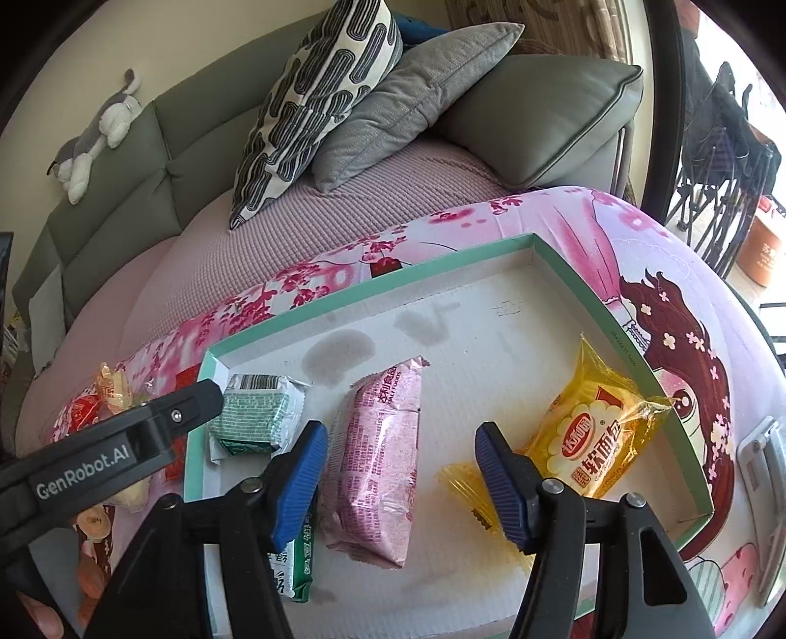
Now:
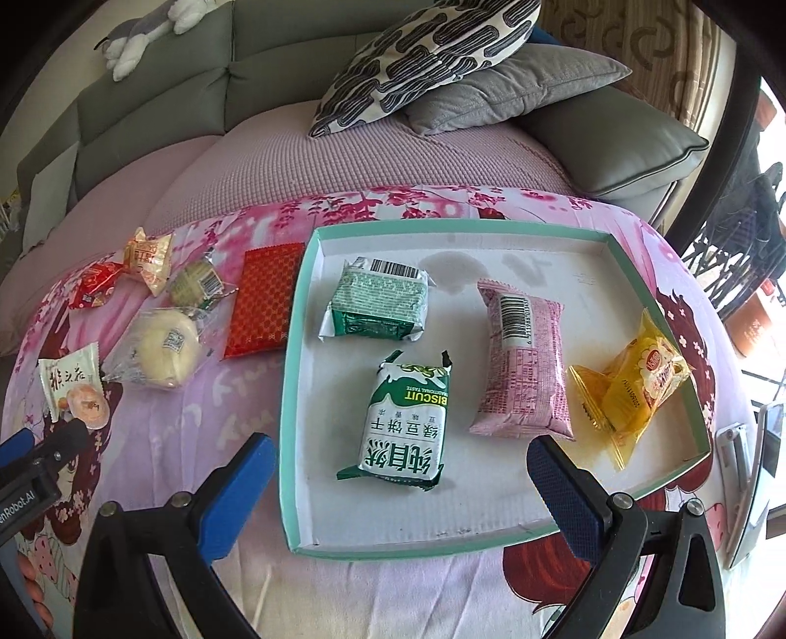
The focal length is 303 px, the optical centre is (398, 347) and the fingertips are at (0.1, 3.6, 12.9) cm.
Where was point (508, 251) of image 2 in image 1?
[404, 307]
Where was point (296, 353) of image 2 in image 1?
[197, 481]
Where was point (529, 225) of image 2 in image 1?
[425, 265]
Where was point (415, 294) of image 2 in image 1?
[273, 409]
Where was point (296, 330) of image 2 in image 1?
[193, 460]
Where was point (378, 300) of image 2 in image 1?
[242, 422]
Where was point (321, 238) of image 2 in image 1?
[216, 356]
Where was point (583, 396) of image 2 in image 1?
[472, 502]
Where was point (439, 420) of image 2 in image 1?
[287, 545]
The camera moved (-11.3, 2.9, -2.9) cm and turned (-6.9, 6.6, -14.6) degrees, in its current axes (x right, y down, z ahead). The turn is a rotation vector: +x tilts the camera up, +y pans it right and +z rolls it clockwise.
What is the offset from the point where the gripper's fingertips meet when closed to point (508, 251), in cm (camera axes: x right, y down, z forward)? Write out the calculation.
In image 1: (404, 307)
Lens distortion: too large to triangulate
Depth by eye ≈ 25.5 cm
Right of the camera ≈ 10.1 cm
Down from the camera ≈ -8.8 cm
Offset = (right, down, depth) - fingertips = (10.1, -8.8, 25.5) - (0.1, 3.6, 12.9) = (10.0, -12.4, 12.6) cm
Between the fingers? no
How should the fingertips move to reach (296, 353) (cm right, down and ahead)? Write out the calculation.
In image 1: (197, 481)
Lens distortion: too large to triangulate
Depth by eye ≈ 17.9 cm
Right of the camera ≈ -6.3 cm
Down from the camera ≈ 0.4 cm
Offset = (right, down, depth) - fingertips = (-6.3, 0.4, 17.9) - (0.1, 3.6, 12.9) = (-6.4, -3.2, 5.0) cm
Between the fingers? no
